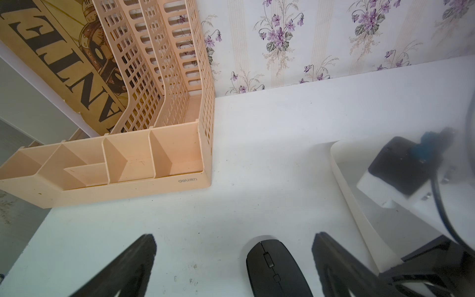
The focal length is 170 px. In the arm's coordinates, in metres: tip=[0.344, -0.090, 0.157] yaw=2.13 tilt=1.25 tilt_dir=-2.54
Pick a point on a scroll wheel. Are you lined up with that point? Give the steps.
Scroll wheel: pixel (268, 258)
Where the gripper would land if lowered straight down: (250, 281)
Offset right in the image ≈ 0.022 m
Offset up in the image ≈ 0.019 m
Image right, in the arm's axes = (cos(yaw), sin(yaw)) = (cos(2.13), sin(2.13)) = (-0.531, 0.848)
Image up, in the arm's axes = (-sin(yaw), cos(yaw)) = (-0.848, -0.531)
Move = offset right × image right + offset up × image up = 0.022 × (-0.531, 0.848) + 0.019 × (-0.848, -0.531) = (-0.028, 0.009) m
Target = tip + move = (0.344, -0.090) + (-0.028, 0.009) = (0.316, -0.081) m
Distance to move = √((-0.028)² + 0.009²) = 0.029 m
Lined up (within 0.02 m)? 0.029 ≥ 0.02, so no
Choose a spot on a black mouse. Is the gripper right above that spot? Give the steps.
Black mouse: pixel (276, 276)
Where the gripper would land if lowered straight down: (250, 281)
Offset right in the image ≈ 0.029 m
Offset up in the image ≈ 0.002 m
Image right, in the arm's axes = (cos(yaw), sin(yaw)) = (cos(2.13), sin(2.13)) = (-0.531, 0.848)
Image up, in the arm's axes = (-sin(yaw), cos(yaw)) = (-0.848, -0.531)
Move = offset right × image right + offset up × image up = 0.029 × (-0.531, 0.848) + 0.002 × (-0.848, -0.531) = (-0.017, 0.024) m
Target = tip + move = (0.344, -0.090) + (-0.017, 0.024) = (0.327, -0.066) m
Distance to move = √((-0.017)² + 0.024²) = 0.029 m
Lined up (within 0.02 m)? 0.029 ≥ 0.02, so no
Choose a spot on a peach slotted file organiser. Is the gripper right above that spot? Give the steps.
Peach slotted file organiser: pixel (152, 157)
Where the gripper would land if lowered straight down: (250, 281)
Offset right in the image ≈ -0.146 m
Offset up in the image ≈ 0.148 m
Image right, in the arm's axes = (cos(yaw), sin(yaw)) = (cos(2.13), sin(2.13)) = (-0.531, 0.848)
Image up, in the arm's axes = (-sin(yaw), cos(yaw)) = (-0.848, -0.531)
Move = offset right × image right + offset up × image up = -0.146 × (-0.531, 0.848) + 0.148 × (-0.848, -0.531) = (-0.048, -0.202) m
Target = tip + move = (0.344, -0.090) + (-0.048, -0.202) = (0.296, -0.292) m
Distance to move = √((-0.048)² + (-0.202)²) = 0.208 m
Lined up (within 0.02 m)? 0.208 ≥ 0.02, so no
